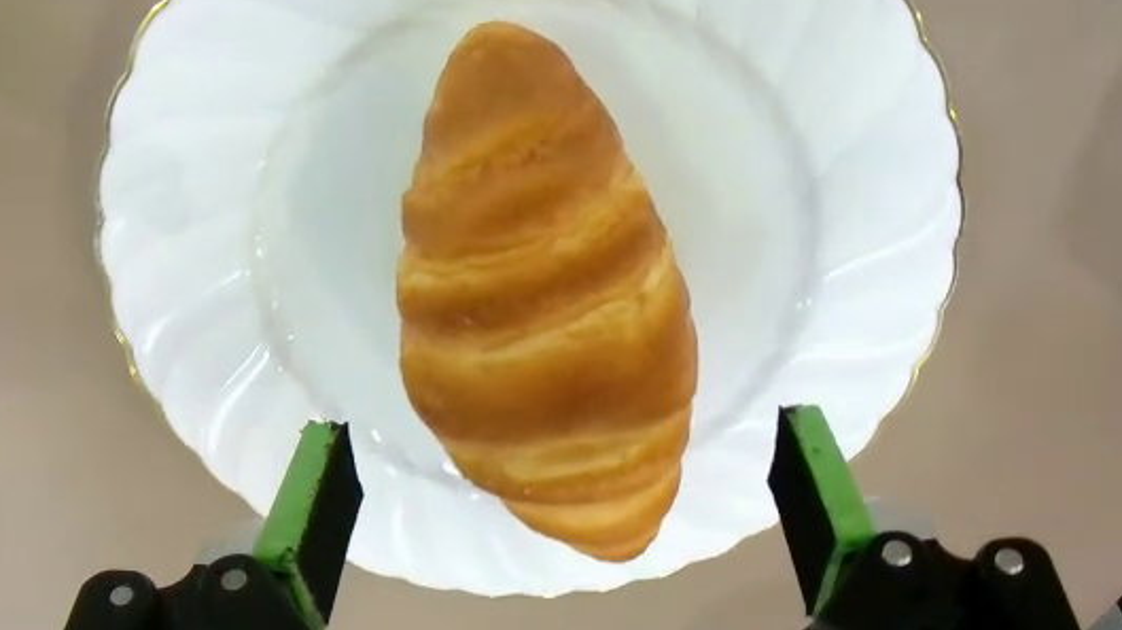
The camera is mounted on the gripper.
Looking at the picture, what's the actual width of the croissant? Answer in a sentence.
It measures about 63 millimeters.

Range to the white plate? Answer in a sentence.
That's 165 millimeters.

how far is it the white plate at (843, 81) to the croissant at (548, 289)
Tell me briefly.
Estimated: 85 millimeters.

